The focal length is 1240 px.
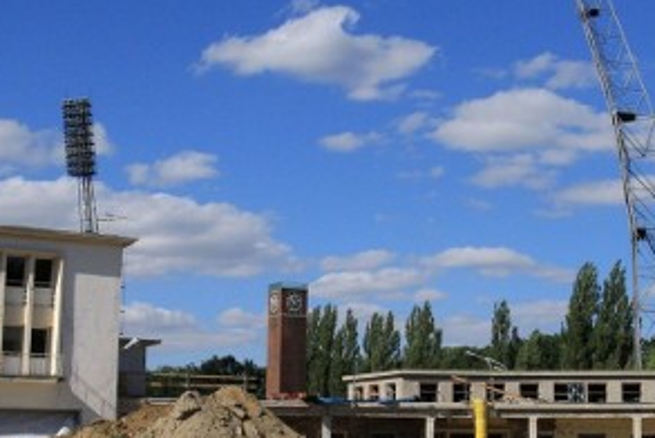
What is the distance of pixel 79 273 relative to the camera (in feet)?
154

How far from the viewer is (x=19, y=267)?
151 feet

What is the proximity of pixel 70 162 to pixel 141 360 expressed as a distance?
15.6m

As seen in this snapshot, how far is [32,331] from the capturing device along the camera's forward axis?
45672mm

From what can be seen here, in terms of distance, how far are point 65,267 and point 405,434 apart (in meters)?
18.2

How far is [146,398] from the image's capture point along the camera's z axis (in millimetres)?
49638

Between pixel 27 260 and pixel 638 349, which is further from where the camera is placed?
pixel 638 349

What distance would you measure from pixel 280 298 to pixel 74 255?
423 inches

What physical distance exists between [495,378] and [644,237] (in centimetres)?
1374

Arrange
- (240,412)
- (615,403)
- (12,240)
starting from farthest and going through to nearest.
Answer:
(615,403) → (12,240) → (240,412)

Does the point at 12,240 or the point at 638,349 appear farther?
the point at 638,349

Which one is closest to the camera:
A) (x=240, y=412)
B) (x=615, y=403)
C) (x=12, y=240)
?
(x=240, y=412)

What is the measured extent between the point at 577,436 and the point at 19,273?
1019 inches

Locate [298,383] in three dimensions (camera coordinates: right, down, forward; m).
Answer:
(-1.28, 7.26, 54.98)

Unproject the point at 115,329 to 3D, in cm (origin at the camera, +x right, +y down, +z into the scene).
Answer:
(-800, 417, 4695)

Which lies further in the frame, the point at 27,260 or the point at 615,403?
the point at 615,403

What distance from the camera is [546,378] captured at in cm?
5825

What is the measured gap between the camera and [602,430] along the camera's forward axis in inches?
2194

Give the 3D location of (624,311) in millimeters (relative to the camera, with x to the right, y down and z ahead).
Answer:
(18813, 5874, 78488)

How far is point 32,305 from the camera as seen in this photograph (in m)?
45.6

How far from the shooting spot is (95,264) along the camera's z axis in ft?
155

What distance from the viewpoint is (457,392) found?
193 ft

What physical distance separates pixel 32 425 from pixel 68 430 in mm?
1320
